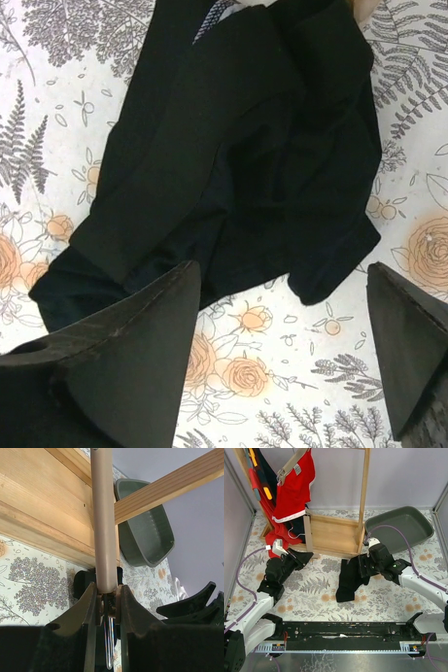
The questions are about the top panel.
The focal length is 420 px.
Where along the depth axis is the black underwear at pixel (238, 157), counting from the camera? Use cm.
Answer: 20.4
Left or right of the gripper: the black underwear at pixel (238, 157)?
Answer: left
